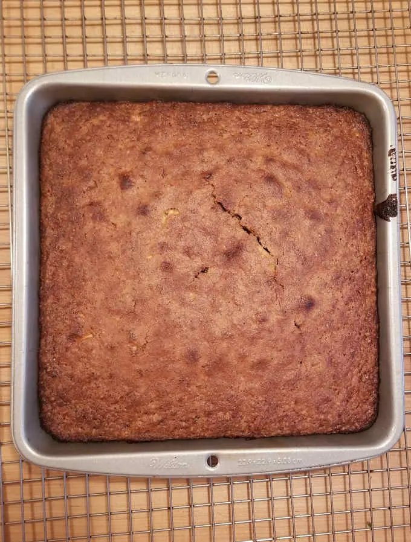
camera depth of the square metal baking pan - 14.3 inches
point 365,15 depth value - 16.4 inches
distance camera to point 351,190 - 15.1 inches
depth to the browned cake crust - 14.4 inches
